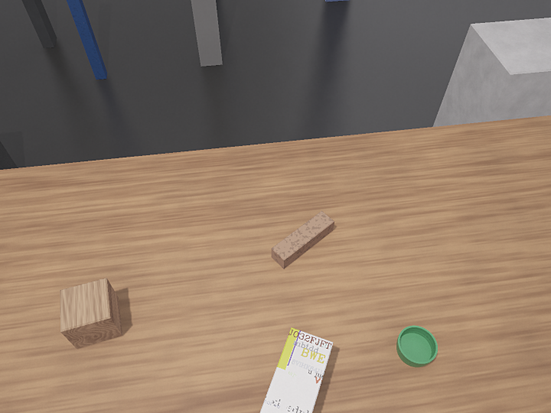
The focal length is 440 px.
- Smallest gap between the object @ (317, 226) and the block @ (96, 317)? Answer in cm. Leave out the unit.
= 15.5
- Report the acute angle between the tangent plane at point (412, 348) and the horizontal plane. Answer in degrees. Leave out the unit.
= 0
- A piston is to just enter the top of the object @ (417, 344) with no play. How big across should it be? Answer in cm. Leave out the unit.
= 3.1
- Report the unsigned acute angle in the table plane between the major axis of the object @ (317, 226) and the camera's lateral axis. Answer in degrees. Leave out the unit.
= 42
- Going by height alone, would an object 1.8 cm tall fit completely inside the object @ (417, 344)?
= No.
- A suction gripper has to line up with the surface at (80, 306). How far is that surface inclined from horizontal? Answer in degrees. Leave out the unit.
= 0
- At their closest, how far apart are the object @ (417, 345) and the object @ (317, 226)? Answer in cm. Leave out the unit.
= 12.2
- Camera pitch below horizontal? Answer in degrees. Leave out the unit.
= 52
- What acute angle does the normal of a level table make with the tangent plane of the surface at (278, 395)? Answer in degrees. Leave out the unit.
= 90
